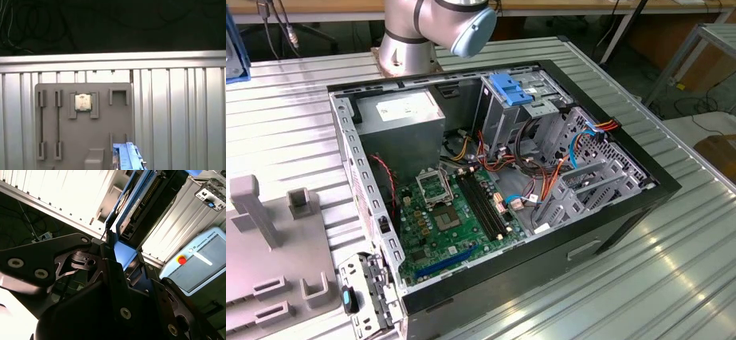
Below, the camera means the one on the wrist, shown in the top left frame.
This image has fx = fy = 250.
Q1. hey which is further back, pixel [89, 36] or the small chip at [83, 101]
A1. pixel [89, 36]

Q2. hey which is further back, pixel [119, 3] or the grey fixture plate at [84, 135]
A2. pixel [119, 3]

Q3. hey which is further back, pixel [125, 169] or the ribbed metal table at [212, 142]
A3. the ribbed metal table at [212, 142]

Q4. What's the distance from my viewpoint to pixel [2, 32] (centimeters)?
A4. Roughly 139.6 cm.

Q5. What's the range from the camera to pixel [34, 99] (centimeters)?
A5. Around 51.1 cm.

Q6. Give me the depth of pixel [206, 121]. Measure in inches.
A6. Close to 21.1 in.

